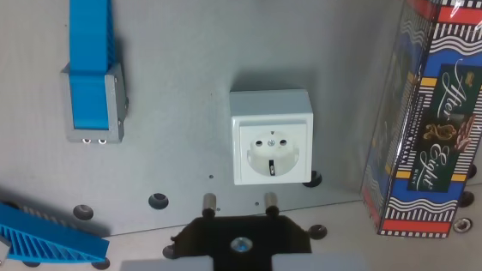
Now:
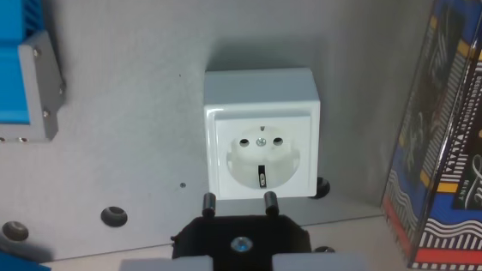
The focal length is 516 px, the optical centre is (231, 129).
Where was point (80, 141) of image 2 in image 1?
[136, 143]
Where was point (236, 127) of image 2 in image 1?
[253, 132]
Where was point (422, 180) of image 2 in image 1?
[386, 170]
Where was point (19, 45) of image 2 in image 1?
[105, 74]
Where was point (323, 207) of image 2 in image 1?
[316, 194]
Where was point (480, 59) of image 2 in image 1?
[422, 85]
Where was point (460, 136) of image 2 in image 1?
[410, 138]
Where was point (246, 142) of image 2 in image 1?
[260, 143]
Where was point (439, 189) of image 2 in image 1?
[397, 176]
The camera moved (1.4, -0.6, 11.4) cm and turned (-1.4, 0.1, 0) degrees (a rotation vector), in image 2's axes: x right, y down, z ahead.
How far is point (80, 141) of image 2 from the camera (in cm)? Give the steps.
In image 1: (136, 143)
Lens distortion: small
With the camera's turn undone = (136, 143) rotated by (1.4, -0.1, 0) degrees = (135, 130)
Parallax in x = 135 − 80 = 55 px
Pixels from centre = 135 − 231 = -96 px
Depth = (focal length × move right − pixels from centre × move ahead) / parallax = (516 × 1.4 − (-96) × 11.4) / 55 = (722.4 − (-1094.4)) / 55 = 1816.8 / 55 = 33.0 cm
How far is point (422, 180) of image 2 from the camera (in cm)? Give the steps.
In image 1: (386, 170)
Lens distortion: small
With the camera's turn undone = (386, 170) rotated by (1.4, -0.1, 0) degrees = (385, 157)
Parallax in x = 385 − 422 = -37 px
Pixels from centre = 385 − 231 = 154 px
Depth = (focal length × move right − pixels from centre × move ahead) / parallax = (516 × 1.4 − 154 × 11.4) / (-37) = (722.4 − 1755.6) / (-37) = -1033.2 / (-37) = 27.9 cm
